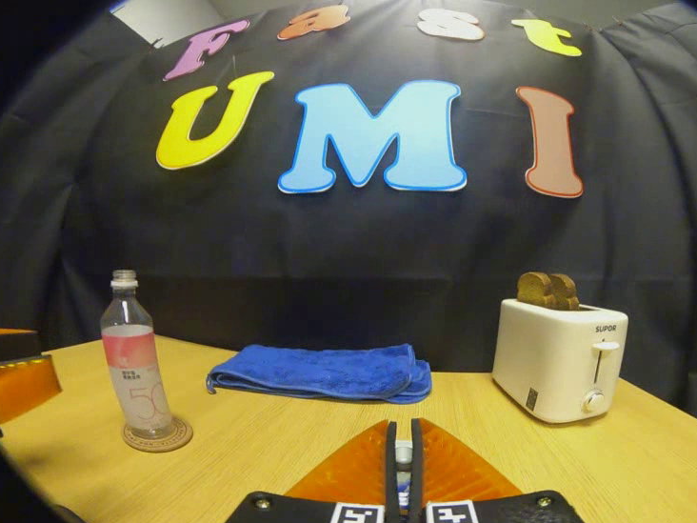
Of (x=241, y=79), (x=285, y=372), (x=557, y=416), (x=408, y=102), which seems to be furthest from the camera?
(x=241, y=79)

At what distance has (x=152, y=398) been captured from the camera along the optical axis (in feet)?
0.747

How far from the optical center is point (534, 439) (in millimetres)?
242

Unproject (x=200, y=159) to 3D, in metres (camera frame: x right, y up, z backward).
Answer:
(-0.338, 0.261, -0.588)

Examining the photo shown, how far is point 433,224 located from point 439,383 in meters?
0.319

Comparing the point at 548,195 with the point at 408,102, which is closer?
the point at 548,195

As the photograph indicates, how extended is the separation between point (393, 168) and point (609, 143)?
0.535 metres

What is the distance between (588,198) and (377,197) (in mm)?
445

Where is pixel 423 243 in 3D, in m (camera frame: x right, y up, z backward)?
(0.131, 0.037, -0.524)

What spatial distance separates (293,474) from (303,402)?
0.571ft

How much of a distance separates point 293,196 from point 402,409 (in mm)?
455

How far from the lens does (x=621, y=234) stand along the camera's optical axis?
447 mm

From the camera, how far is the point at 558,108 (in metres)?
0.490

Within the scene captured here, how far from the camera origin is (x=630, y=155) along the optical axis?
1.407 ft

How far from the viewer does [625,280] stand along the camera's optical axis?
1.419 ft

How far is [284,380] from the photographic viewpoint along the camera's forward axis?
1.373ft

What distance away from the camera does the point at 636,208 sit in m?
0.422

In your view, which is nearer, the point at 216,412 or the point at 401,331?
the point at 216,412

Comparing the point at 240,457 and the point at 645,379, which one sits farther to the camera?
the point at 645,379

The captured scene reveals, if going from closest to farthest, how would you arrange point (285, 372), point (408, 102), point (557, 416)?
1. point (557, 416)
2. point (285, 372)
3. point (408, 102)

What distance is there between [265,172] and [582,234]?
65.6cm

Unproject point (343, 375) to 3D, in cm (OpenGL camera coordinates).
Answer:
(-1.3, -19.6, -43.4)

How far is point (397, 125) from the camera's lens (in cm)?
54.4
